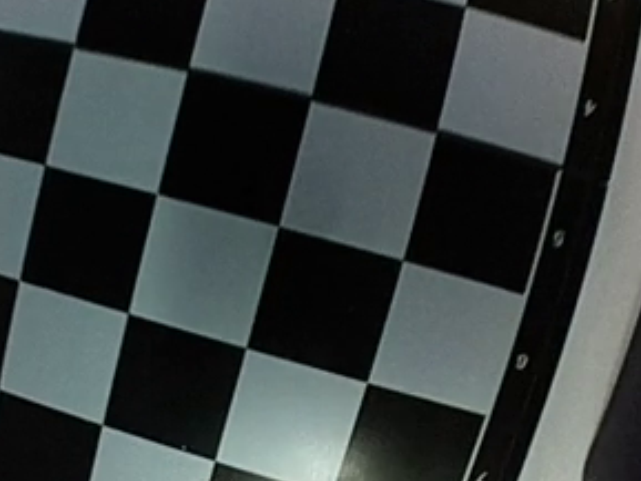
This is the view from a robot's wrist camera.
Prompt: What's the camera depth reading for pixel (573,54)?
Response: Approximately 0.182 m

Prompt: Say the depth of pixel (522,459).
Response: Approximately 0.188 m

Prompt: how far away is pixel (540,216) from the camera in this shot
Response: Approximately 0.184 m

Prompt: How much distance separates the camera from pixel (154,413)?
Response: Approximately 0.192 m

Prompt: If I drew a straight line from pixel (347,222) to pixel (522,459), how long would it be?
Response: Approximately 0.076 m

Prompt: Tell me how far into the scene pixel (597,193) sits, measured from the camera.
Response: Approximately 0.184 m

